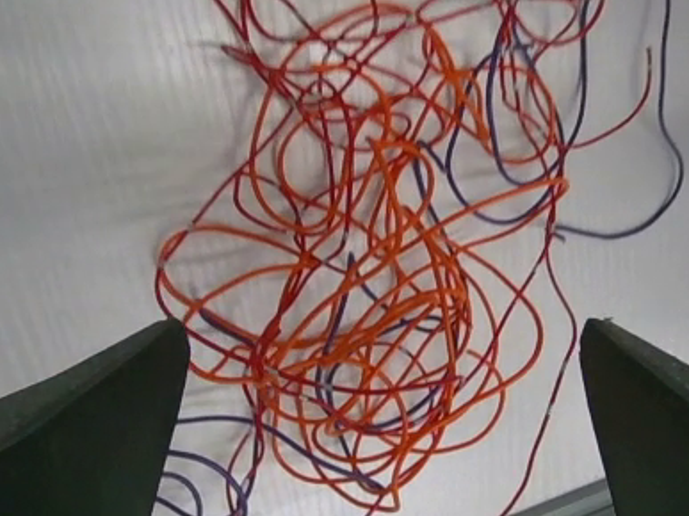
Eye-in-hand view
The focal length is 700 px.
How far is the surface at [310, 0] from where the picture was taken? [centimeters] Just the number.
21.8
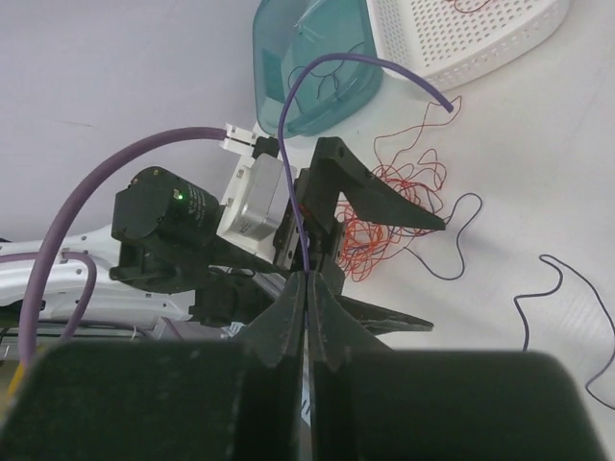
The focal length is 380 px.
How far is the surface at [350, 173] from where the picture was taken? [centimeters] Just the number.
28.8
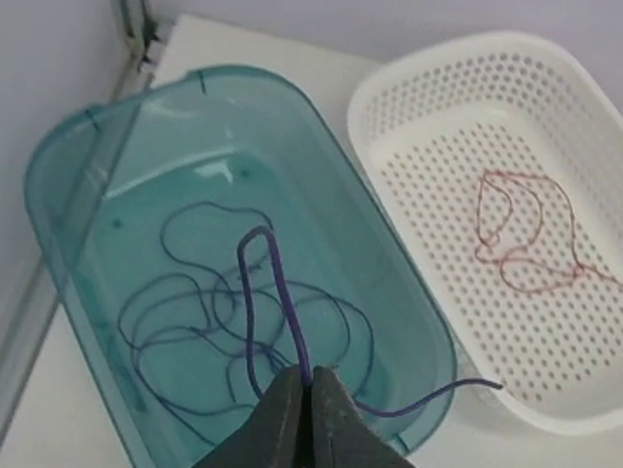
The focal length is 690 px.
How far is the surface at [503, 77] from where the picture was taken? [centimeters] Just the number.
68.7
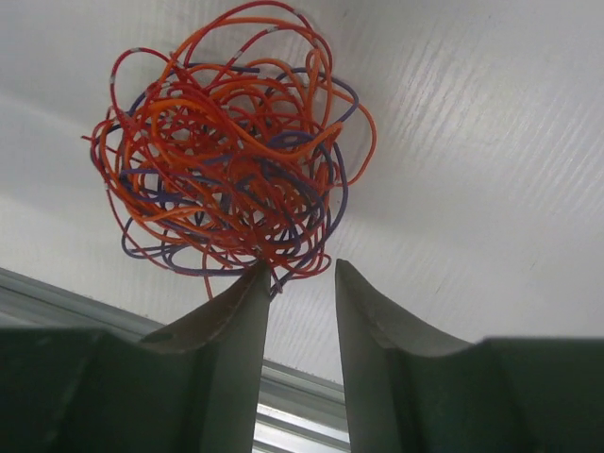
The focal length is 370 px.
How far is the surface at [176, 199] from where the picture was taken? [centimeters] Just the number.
15.6
